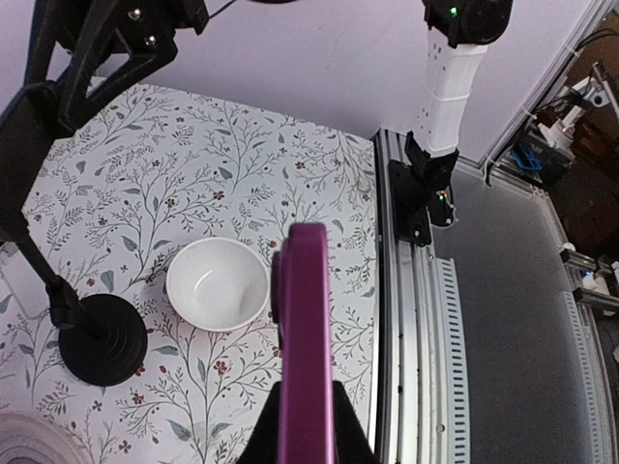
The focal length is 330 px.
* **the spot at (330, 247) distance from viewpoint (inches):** 19.2
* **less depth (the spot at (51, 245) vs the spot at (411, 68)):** spot at (51, 245)
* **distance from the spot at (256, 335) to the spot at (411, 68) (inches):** 22.7
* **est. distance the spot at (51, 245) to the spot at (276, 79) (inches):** 21.0
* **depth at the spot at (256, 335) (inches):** 15.0
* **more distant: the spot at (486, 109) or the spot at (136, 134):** spot at (486, 109)
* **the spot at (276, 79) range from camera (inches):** 25.8
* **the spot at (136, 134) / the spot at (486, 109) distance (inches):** 28.6
